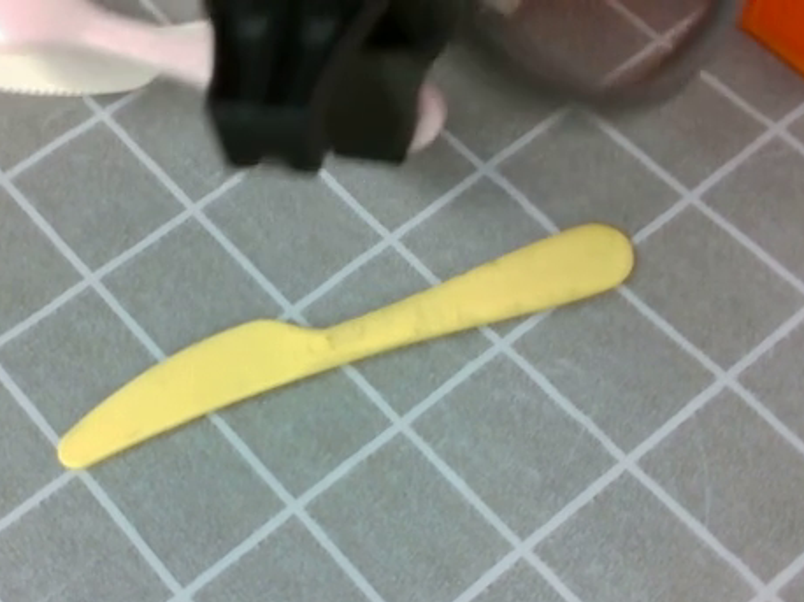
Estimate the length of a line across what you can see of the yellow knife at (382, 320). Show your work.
Physical size ≈ 17.3 cm
Endpoints: (75, 425), (627, 238)
Size in the image = √((627 - 75)² + (425 - 238)²) = 583 px
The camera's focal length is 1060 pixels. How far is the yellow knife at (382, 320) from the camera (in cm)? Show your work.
Distance from the camera = focal length × physical size / size in the image = 1060 × 17.3 / 583 = 31.5 cm
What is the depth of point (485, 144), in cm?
34.4
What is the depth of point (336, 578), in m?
0.289
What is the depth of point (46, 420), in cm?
31.1
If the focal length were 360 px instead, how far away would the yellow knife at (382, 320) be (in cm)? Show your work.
Distance from the camera = focal length × physical size / size in the image = 360 × 17.3 / 583 = 10.7 cm
